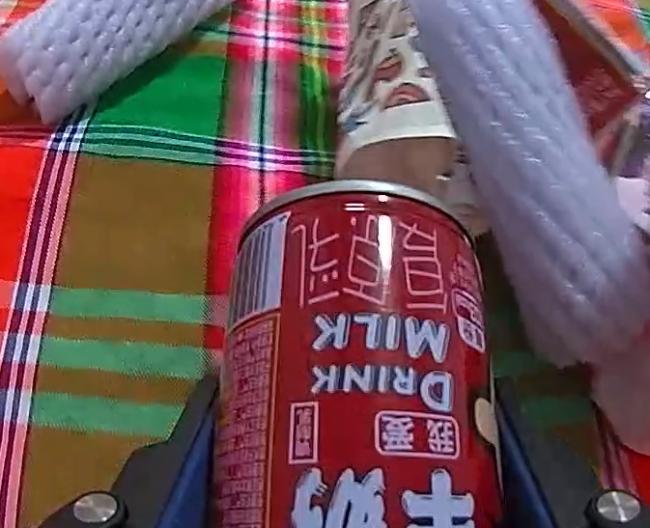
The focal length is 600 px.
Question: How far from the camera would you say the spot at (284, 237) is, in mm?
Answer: 103 millimeters

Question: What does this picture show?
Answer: A gripper is positioned around a red drink can on a colorful plaid cloth, with white foam-like netting and other items nearby.

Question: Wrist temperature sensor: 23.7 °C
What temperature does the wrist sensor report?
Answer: 23.7 °C

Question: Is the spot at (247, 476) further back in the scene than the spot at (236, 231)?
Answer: No

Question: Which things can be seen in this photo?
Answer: A red can, a plaid cloth, pieces of white foam-like netting, a patterned wrapped item, a partly visible red item and dark gripper fingers.

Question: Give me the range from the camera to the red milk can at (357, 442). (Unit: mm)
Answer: 82 millimeters

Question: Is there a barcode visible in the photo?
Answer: Yes, there is a barcode visible.

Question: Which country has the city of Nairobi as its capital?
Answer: Nairobi is the capital of Kenya.

